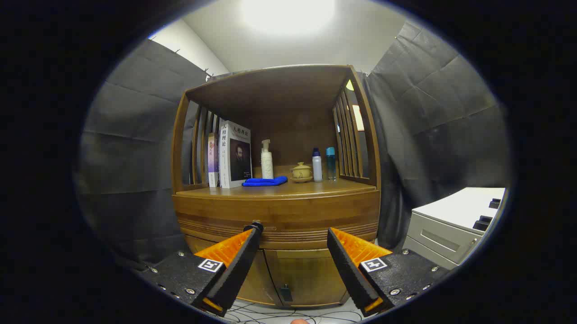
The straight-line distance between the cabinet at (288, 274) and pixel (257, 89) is 670 millimetres.
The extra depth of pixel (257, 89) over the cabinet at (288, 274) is 127 millimetres.
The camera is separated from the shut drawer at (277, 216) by 302 millimetres.
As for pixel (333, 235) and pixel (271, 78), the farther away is pixel (271, 78).
